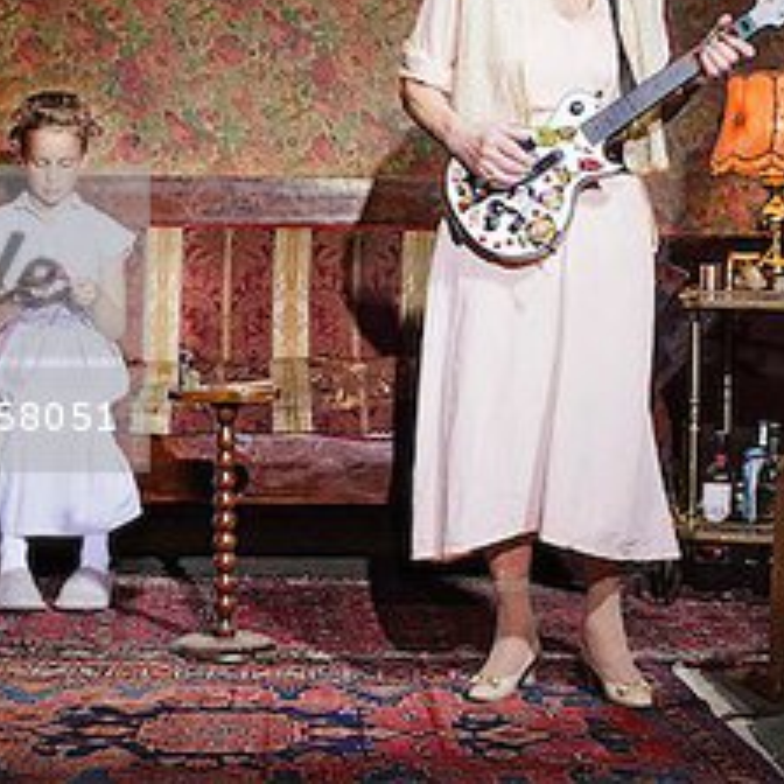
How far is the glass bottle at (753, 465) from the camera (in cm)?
582.8
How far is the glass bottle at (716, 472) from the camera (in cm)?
577.7
